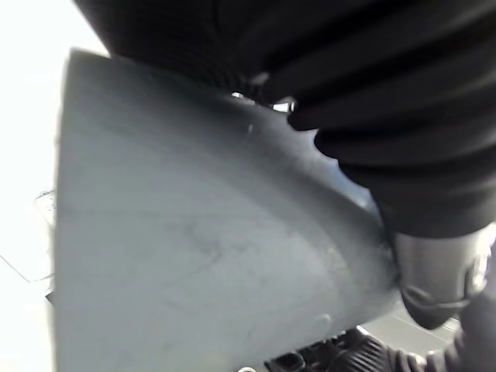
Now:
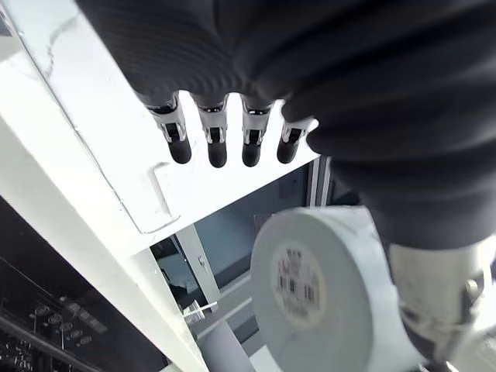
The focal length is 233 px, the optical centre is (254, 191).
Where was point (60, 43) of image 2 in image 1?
out of view
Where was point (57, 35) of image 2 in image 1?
out of view
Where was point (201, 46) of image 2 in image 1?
on the gripper
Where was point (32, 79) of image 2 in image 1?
out of view
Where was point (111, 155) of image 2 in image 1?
out of view
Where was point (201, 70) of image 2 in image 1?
on the gripper
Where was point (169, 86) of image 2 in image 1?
on the gripper
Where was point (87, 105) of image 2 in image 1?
out of view
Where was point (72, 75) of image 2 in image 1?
out of view
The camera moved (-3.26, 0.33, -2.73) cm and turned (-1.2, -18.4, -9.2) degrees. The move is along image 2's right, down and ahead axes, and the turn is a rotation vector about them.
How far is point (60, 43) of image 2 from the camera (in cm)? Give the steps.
In image 1: out of view, so can't triangulate
Depth by eye ≈ 52.5 cm
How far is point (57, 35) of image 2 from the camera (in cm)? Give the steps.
In image 1: out of view, so can't triangulate
Depth by eye ≈ 51.5 cm
